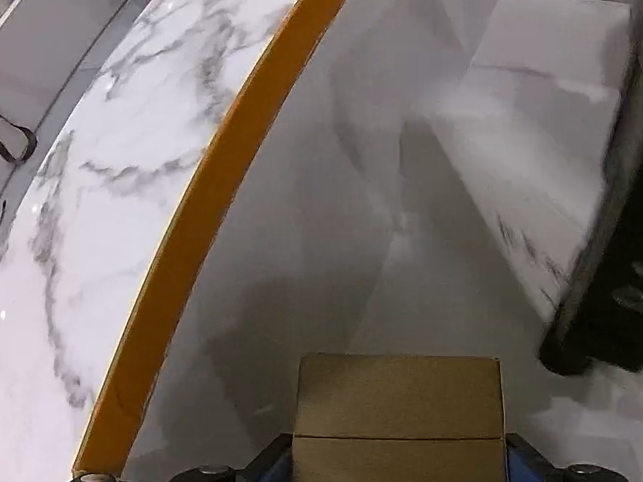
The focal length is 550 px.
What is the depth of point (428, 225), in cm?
21.8
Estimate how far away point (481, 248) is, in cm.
20.6
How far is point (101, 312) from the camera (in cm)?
30.1
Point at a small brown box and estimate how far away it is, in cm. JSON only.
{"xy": [396, 440], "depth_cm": 12.9}
